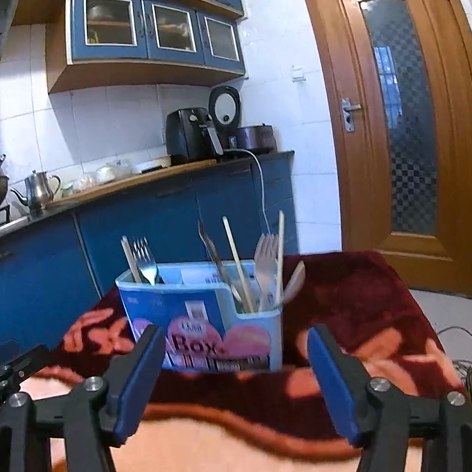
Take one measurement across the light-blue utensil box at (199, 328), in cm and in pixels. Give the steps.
Physical size ≈ 13.3 cm
Edge pixels: (197, 262), (201, 371)
Size in pixels = √((201 − 197)² + (371 − 262)²) = 109 px
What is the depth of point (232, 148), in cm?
141.9
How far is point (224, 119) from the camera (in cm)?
152.0
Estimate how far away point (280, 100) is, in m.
1.434
